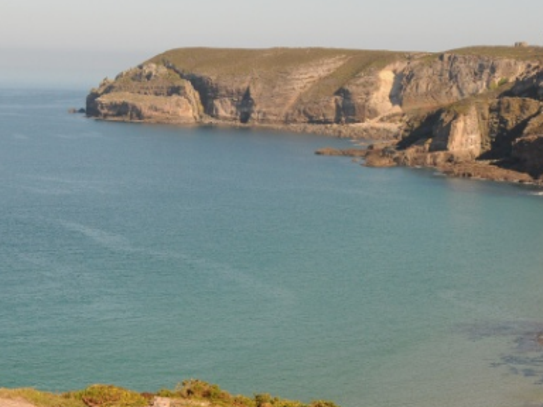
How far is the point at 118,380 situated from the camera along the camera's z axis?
40834mm

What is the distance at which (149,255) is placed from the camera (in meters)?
68.4

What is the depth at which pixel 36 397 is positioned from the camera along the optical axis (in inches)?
641

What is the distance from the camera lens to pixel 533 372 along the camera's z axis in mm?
46826

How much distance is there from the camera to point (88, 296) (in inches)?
2157

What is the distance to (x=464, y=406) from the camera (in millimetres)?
41833

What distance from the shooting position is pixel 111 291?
5630cm

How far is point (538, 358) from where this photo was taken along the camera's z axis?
49068 millimetres
